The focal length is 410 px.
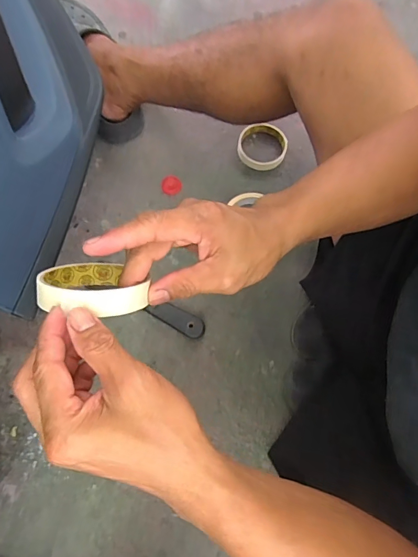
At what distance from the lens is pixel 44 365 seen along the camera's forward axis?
23.6 centimetres

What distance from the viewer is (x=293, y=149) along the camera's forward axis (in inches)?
28.20

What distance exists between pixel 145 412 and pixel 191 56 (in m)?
0.519

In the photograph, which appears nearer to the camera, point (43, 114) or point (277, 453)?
point (43, 114)

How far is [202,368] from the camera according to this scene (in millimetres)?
600

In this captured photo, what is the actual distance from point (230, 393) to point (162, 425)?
0.365 metres

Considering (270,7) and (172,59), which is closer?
(172,59)

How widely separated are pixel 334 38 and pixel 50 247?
39.6 cm

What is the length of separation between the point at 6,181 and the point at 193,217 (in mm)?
170

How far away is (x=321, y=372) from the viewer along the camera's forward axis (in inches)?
22.52

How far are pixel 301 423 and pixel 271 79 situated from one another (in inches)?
18.08

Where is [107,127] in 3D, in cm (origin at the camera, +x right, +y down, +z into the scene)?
(-17.4, -25.7, 69.2)

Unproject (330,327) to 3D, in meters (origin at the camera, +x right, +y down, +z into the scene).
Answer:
(0.173, 0.070, 0.578)

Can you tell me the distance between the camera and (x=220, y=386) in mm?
589

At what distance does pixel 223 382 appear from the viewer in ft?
1.938

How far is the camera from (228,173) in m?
0.708

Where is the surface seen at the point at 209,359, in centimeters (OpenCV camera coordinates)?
(0.1, 12.1, 60.8)

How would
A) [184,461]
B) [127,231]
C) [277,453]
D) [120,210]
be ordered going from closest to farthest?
1. [184,461]
2. [127,231]
3. [277,453]
4. [120,210]

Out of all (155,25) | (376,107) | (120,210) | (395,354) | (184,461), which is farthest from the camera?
(155,25)

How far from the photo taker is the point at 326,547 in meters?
0.257

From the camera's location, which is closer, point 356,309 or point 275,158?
point 356,309

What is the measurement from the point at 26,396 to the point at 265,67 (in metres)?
0.464

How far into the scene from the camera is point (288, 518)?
25.7 cm
